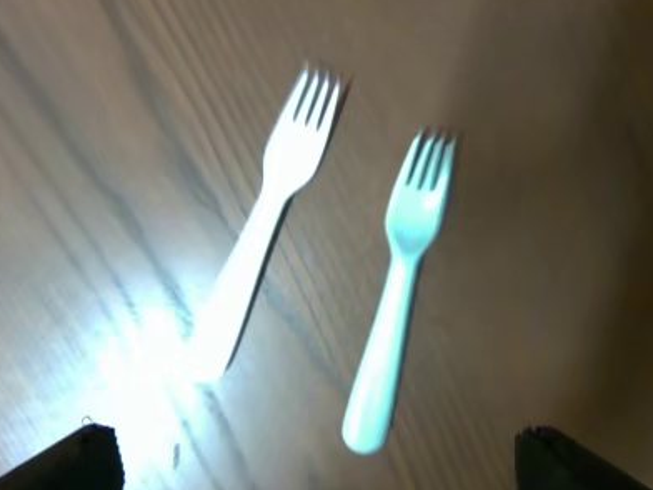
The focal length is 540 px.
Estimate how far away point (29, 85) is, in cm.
27.6
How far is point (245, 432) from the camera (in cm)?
29.0
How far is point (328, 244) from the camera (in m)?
0.276
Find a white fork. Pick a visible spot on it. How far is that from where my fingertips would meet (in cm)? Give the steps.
Where the fingertips would meet: at (306, 456), depth ≈ 9.5 cm
White fork: at (299, 139), depth ≈ 26.7 cm
Forward = object depth − fingertip depth = 26.7 − 9.5 = 17.2 cm
Right of the fingertips ≈ -0.5 cm
Down from the fingertips ≈ -9.6 cm
Straight-line distance = √(forward² + right² + down²) = √(17.2² + (-0.5)² + (-9.6)²) = 19.7 cm
